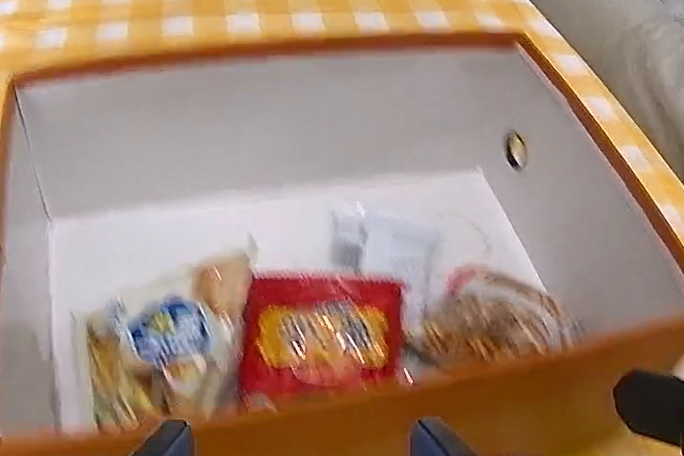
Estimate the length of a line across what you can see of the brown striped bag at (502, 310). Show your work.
Actual span ≈ 6.8 cm
Edges: (420, 323), (556, 302)
Span in pixels = sqrt((556 - 420)^2 + (323 - 302)^2) = 138 px
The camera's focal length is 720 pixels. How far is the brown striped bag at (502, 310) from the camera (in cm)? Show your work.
Distance from the camera = focal length * actual span / span in pixels = 720 * 6.8 / 138 = 35.5 cm
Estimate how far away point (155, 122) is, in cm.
37.7
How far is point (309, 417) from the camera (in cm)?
22.9
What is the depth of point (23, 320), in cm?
29.8
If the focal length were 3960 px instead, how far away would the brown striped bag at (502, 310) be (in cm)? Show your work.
Distance from the camera = focal length * actual span / span in pixels = 3960 * 6.8 / 138 = 195.1 cm
